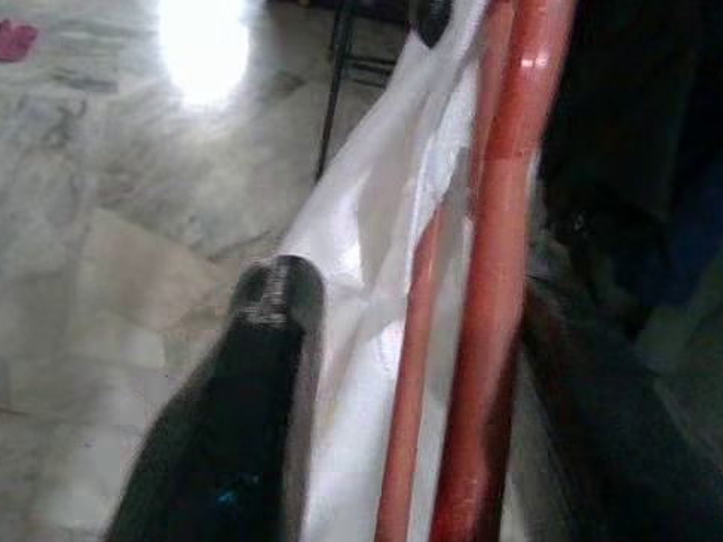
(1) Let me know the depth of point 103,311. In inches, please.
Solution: ~42.7in
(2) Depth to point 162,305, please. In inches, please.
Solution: ~44.2in
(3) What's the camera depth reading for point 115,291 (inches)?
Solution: ~44.2in
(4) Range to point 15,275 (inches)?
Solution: ~43.5in
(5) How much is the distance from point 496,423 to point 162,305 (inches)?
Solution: ~44.0in
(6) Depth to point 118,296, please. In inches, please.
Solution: ~44.0in
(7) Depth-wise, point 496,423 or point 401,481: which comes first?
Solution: point 496,423
